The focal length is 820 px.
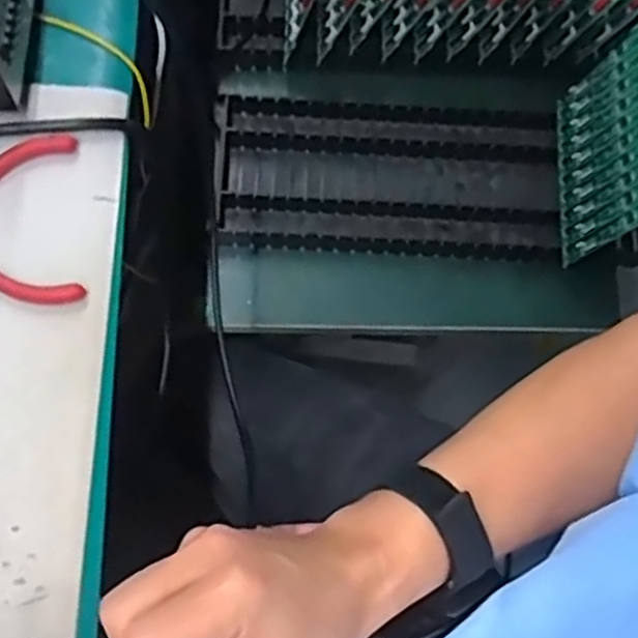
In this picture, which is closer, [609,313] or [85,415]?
[85,415]

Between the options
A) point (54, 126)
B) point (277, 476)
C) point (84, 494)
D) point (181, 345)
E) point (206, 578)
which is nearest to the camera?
point (206, 578)

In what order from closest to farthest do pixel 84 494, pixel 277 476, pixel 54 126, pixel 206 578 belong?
pixel 206 578 < pixel 84 494 < pixel 54 126 < pixel 277 476

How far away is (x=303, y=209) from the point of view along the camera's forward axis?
740mm

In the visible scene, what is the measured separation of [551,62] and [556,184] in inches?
4.67

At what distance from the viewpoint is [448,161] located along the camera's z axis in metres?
0.77

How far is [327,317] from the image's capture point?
2.468 ft

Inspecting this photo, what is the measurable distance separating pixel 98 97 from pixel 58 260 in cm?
10.0

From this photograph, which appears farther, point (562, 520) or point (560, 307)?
point (560, 307)

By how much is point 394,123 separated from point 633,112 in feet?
0.68

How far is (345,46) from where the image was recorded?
0.77 m

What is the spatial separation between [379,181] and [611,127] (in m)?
0.20

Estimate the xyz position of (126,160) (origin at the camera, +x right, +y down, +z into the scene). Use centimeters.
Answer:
(-11.0, -9.0, 46.6)

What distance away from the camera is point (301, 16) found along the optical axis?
0.72 meters

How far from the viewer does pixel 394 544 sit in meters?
0.37

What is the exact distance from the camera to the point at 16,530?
39.1cm

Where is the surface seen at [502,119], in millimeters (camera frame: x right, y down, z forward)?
(164, -178, 756)

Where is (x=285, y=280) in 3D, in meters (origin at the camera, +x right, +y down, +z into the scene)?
(-0.032, -0.035, 0.749)

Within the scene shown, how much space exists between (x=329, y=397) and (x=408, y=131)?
26.5 centimetres

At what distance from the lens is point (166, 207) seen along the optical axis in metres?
0.74

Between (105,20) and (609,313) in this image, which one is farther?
(609,313)

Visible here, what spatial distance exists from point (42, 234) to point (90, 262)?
3.0 cm

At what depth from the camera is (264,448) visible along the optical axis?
2.199ft
